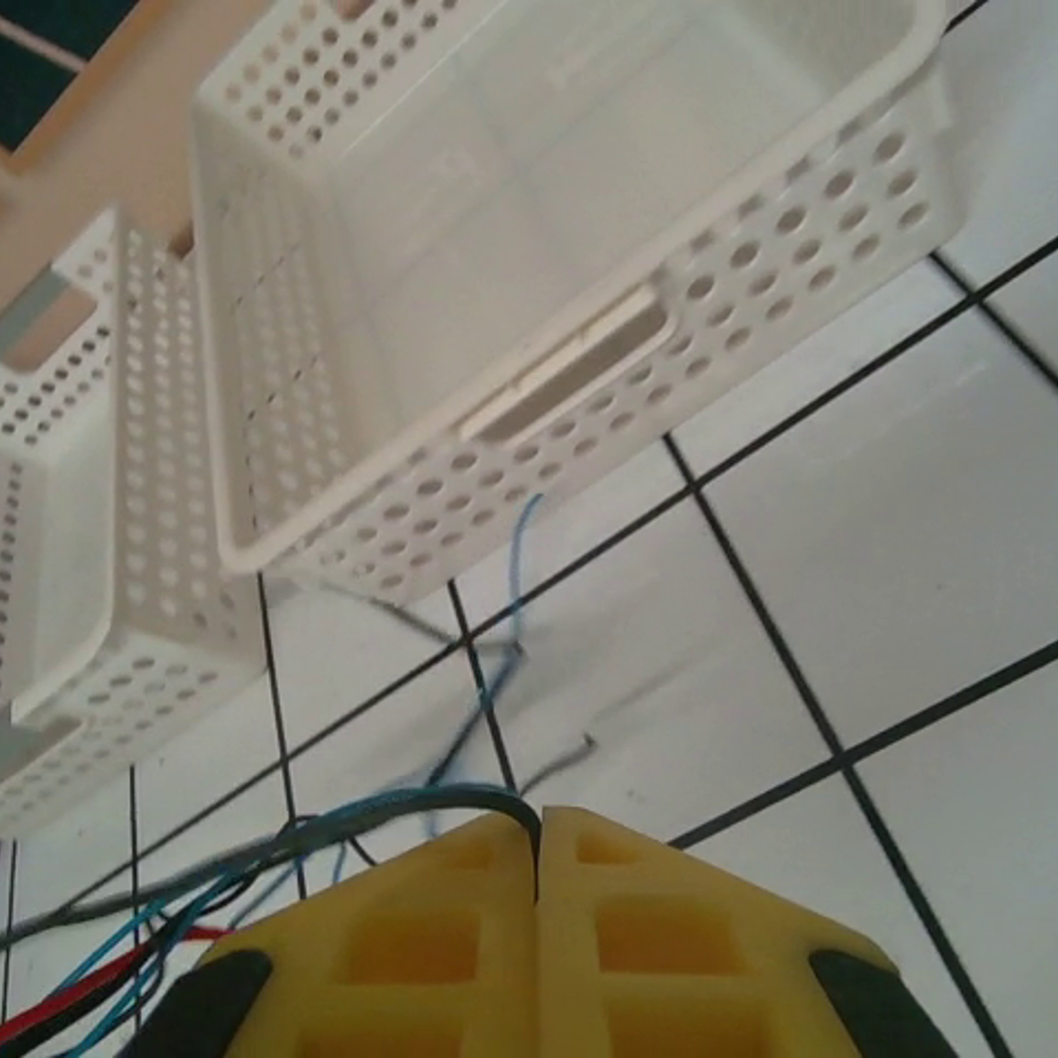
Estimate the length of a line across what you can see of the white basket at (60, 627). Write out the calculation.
Real size ~ 31.1 cm
Edge pixels: (29, 830), (149, 243)
Size in the image = sqrt((149 - 29)**2 + (830 - 243)**2) = 599 px
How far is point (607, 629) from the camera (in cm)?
28.8
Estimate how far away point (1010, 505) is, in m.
0.23
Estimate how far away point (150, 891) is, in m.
0.37
